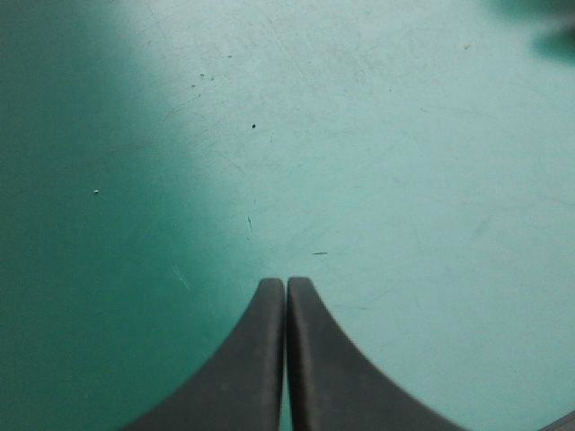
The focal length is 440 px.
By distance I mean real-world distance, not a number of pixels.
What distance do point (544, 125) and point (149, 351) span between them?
0.961ft

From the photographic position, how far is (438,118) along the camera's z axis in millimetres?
320

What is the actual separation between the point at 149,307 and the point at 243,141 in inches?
5.22

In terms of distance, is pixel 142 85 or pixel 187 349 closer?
pixel 187 349

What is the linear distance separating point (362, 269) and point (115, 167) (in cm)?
19.2

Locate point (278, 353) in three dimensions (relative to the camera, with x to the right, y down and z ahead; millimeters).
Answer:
(-1, 31, 88)

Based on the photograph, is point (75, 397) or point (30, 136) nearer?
point (75, 397)

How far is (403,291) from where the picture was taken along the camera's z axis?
256 mm

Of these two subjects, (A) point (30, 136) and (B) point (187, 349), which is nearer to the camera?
(B) point (187, 349)

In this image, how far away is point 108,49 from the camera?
397 millimetres

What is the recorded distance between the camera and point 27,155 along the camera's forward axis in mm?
340

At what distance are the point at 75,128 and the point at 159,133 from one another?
0.069 meters

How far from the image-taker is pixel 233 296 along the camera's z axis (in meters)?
0.264

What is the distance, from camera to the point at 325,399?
6.5 cm

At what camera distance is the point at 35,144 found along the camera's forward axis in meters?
0.345

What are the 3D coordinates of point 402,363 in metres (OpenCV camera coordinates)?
(0.062, 0.090, 0.236)

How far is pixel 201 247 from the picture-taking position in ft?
0.932

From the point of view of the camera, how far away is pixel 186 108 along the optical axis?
0.351 meters

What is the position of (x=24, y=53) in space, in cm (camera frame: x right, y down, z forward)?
(-23.4, -12.7, 40.6)

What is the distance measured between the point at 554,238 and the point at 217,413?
26.3cm

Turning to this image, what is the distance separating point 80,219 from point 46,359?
0.091m
